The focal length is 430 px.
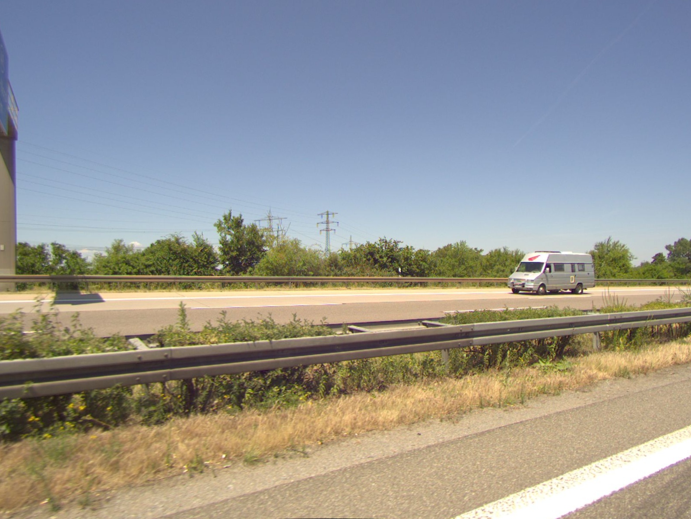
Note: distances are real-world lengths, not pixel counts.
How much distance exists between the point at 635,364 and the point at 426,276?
2340 cm

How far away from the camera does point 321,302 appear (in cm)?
1589

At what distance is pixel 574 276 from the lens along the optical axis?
2807cm

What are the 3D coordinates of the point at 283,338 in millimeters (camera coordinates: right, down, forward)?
(-643, 782, 4359)

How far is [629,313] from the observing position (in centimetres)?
839

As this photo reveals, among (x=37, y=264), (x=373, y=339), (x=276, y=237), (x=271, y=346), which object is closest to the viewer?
(x=271, y=346)

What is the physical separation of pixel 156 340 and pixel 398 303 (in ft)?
42.1

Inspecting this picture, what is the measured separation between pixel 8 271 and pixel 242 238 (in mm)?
12263

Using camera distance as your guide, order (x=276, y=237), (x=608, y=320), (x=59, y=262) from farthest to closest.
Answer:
(x=276, y=237)
(x=59, y=262)
(x=608, y=320)

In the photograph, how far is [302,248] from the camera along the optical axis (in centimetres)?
2870

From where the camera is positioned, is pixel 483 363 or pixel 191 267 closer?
pixel 483 363

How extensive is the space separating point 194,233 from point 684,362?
76.9 feet

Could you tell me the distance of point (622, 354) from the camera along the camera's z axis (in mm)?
7082

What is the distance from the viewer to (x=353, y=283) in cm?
2900

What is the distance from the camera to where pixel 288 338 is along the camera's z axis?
4.42 metres

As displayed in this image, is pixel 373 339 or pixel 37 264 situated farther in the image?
pixel 37 264

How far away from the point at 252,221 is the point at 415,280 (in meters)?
13.6

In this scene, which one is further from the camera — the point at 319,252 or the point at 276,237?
the point at 319,252

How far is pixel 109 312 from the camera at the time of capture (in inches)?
453

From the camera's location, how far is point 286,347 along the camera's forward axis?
4.50 metres

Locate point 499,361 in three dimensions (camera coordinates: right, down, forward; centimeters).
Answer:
(227, 145, 637)

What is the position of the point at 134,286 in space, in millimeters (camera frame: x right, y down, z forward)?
(-10057, 1223, 19954)

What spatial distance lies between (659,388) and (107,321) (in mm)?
10735
